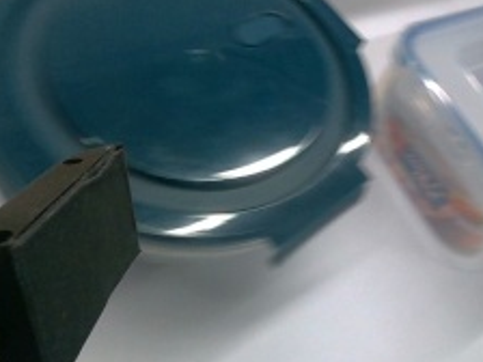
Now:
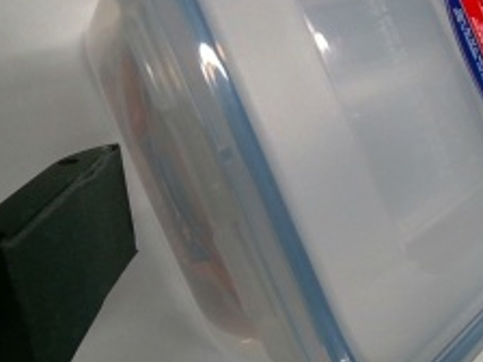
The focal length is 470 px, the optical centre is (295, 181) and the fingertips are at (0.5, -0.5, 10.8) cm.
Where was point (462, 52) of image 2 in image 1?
out of view
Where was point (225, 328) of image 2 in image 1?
[460, 250]
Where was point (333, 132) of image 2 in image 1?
out of view
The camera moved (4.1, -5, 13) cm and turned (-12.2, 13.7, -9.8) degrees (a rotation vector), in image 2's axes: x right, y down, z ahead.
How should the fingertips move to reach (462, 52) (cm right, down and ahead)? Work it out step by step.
Match in image 1: out of view, so can't triangulate
Depth by eye ≈ 12.2 cm
Right of the camera = (x − centre x) × depth ÷ focal length = (462 − 295) × 12.2 ÷ 470 = 4.3 cm
Down from the camera = (y − centre y) × depth ÷ focal length = (52 − 181) × 12.2 ÷ 470 = -3.3 cm
From the fingertips = (right, down, depth) − fingertips = (4.3, -3.3, 12.2) − (0.5, -0.5, 10.8) = (3.8, -2.8, 1.4) cm
Would closing now pinch that exact spot? no
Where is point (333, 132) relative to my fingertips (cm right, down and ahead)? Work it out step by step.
Match in image 1: out of view, so can't triangulate
Depth by eye ≈ 9.3 cm
Right of the camera = (x − centre x) × depth ÷ focal length = (333 − 295) × 9.3 ÷ 470 = 0.8 cm
Down from the camera = (y − centre y) × depth ÷ focal length = (132 − 181) × 9.3 ÷ 470 = -1.0 cm
From the fingertips = (right, down, depth) − fingertips = (0.8, -1.0, 9.3) − (0.5, -0.5, 10.8) = (0.3, -0.5, -1.5) cm
Would closing now pinch that exact spot? yes
